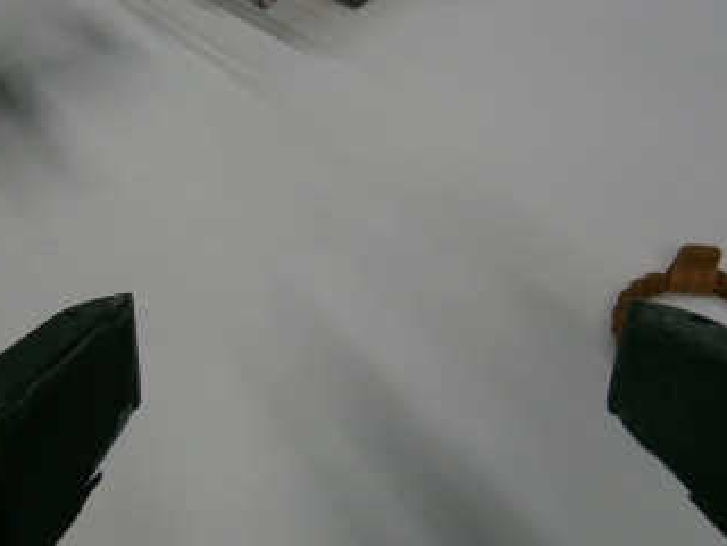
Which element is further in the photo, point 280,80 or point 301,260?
point 280,80

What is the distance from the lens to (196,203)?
9.64 inches

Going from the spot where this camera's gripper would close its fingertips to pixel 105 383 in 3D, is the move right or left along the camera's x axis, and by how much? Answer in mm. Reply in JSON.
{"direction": "left", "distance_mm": 34}

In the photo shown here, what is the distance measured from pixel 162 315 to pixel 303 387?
3.00 inches

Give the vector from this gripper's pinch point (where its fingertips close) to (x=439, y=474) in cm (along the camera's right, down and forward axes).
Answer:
(2.5, 5.9, 5.1)

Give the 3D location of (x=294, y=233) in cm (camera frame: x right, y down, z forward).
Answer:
(-3.2, -1.8, 22.5)

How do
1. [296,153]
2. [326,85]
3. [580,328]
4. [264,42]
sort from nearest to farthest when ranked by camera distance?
[580,328] → [296,153] → [326,85] → [264,42]

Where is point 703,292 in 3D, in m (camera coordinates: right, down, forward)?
(0.118, 0.007, 0.182)

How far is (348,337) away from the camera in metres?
0.194

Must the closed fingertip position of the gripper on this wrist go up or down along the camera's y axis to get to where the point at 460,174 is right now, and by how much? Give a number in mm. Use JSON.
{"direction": "up", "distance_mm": 51}

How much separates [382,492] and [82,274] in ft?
0.579

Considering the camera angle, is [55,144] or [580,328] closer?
[580,328]

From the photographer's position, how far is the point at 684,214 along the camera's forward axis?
198 millimetres

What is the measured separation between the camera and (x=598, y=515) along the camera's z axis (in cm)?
15.2

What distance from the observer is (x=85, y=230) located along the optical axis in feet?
0.816

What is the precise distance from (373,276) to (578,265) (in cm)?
7.8

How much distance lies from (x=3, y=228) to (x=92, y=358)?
262 millimetres

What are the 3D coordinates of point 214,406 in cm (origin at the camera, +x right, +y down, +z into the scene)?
(-5.8, 5.2, 18.8)

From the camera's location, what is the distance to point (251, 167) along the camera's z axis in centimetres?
25.1

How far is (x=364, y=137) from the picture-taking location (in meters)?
0.249

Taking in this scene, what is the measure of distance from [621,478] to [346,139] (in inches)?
7.16

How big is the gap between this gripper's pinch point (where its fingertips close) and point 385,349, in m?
0.080

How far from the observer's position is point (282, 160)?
0.820ft

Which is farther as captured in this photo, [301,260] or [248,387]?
[301,260]

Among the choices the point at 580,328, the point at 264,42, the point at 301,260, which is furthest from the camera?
the point at 264,42

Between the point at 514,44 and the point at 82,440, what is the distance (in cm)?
27.3

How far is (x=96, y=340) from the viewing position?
6.2cm
